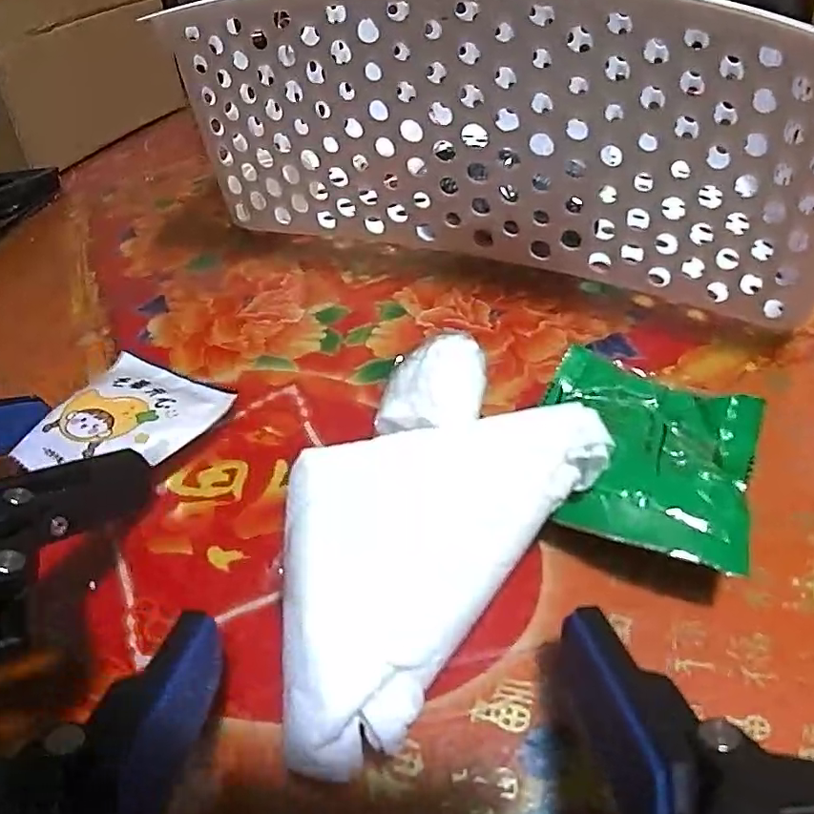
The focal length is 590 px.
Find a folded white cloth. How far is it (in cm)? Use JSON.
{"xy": [397, 533], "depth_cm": 11.8}
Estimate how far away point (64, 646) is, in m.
0.139
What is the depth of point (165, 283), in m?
0.256
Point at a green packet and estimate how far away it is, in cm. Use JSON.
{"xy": [669, 467], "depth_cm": 14.2}
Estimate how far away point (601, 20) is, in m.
0.125
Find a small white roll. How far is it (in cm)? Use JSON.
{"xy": [440, 381], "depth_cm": 15.5}
